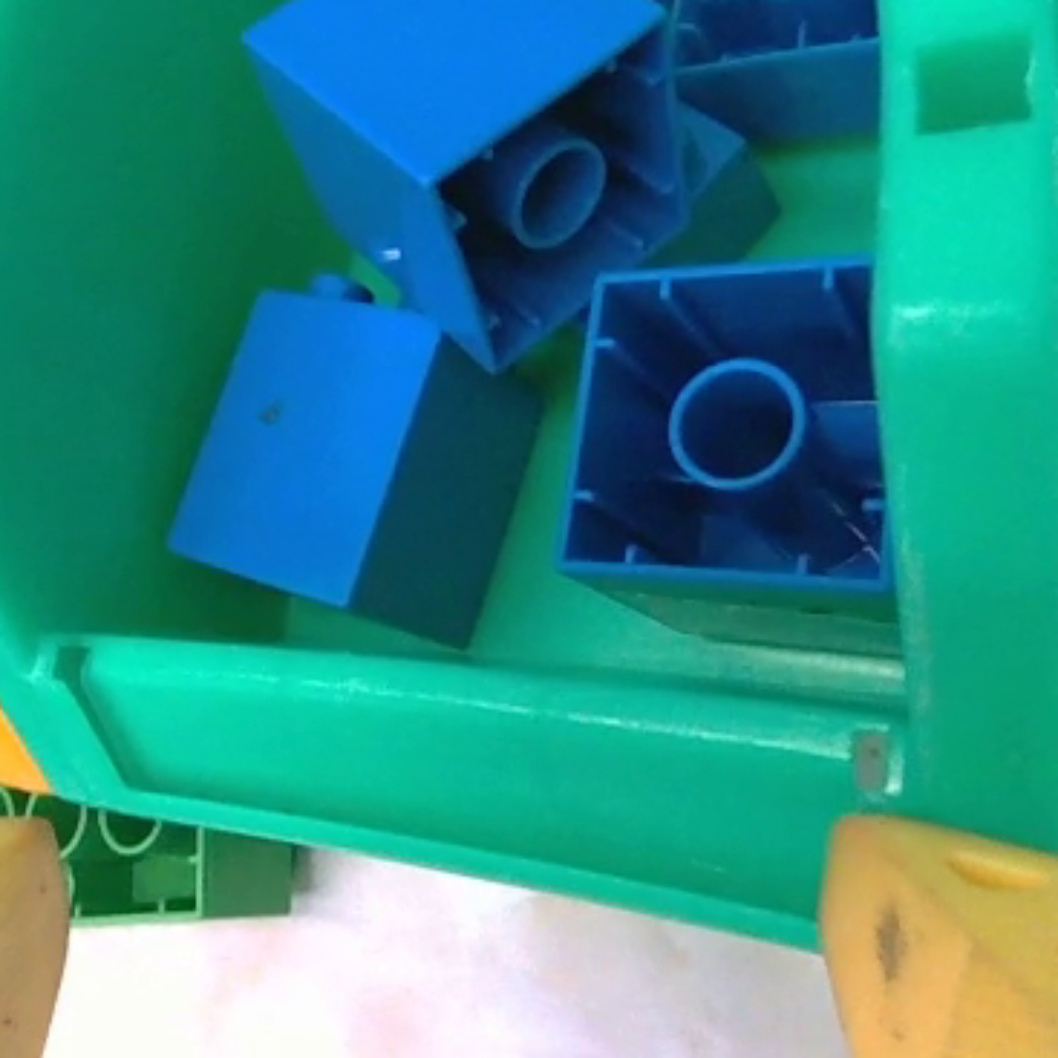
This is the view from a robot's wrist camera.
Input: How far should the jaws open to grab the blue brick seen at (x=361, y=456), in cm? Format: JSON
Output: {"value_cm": 4.2}
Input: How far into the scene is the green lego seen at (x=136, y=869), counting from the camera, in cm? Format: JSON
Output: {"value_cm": 16.3}
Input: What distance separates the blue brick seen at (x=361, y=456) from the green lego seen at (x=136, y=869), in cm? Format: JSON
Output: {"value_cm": 7.3}
